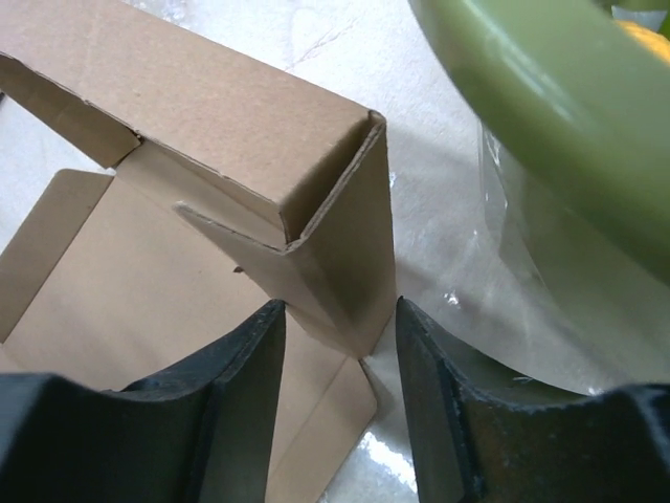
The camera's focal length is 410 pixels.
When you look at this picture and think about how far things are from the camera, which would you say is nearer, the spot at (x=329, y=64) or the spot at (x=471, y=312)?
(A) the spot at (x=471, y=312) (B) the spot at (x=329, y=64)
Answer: (A)
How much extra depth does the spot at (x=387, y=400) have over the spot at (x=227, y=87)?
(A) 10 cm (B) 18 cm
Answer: (A)
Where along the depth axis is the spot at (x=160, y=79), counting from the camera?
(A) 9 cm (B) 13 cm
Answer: (A)
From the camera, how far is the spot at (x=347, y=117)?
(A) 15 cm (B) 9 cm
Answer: (B)
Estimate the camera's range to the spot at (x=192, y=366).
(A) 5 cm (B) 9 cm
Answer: (B)
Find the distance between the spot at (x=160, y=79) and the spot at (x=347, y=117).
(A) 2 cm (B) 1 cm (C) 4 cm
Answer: (C)
